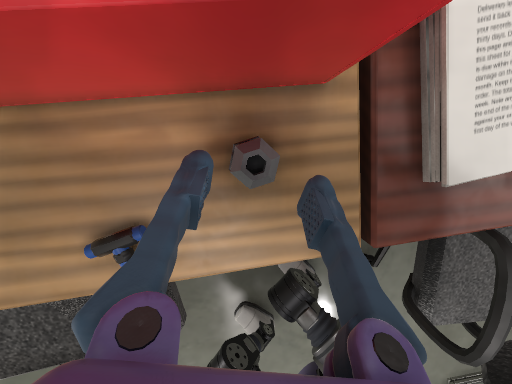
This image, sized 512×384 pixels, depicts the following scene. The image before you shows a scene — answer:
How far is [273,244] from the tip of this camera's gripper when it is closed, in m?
0.085

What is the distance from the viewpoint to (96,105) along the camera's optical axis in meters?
0.162

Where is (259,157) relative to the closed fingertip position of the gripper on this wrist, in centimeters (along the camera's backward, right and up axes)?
(-2.0, 0.1, 2.0)

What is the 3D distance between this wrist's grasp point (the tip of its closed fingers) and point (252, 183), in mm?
19

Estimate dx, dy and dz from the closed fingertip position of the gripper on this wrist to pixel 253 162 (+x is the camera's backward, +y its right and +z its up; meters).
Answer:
(-0.020, -0.003, 0.017)

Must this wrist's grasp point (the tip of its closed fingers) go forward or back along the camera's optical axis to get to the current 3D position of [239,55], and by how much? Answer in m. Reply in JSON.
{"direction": "back", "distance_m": 0.034}

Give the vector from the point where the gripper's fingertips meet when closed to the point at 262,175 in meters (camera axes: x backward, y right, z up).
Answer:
(-0.016, 0.003, 0.007)

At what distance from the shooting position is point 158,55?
0.094m

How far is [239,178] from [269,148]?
0.099 ft

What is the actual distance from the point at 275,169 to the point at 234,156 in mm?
31

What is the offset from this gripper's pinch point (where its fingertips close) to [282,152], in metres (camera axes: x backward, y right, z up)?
(-0.047, 0.021, 0.029)

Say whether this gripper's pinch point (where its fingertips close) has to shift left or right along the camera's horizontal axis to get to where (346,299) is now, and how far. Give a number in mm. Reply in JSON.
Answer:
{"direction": "right", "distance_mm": 32}

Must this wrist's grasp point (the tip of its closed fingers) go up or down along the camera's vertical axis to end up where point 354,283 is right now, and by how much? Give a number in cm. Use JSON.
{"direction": "down", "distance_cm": 3.8}

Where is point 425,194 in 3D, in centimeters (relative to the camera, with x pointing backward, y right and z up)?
(-20.4, 15.9, -0.2)

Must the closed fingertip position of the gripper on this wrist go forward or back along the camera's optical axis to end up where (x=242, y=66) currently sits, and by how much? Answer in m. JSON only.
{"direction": "back", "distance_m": 0.019}

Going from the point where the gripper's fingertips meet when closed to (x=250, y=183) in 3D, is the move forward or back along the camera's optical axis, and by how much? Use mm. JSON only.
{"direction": "forward", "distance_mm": 19}

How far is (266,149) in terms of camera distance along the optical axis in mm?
151

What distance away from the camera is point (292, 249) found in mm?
204

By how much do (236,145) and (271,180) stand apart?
0.036 m

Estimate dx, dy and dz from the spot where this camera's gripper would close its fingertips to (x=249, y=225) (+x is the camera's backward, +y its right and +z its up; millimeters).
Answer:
(-59, -7, -34)
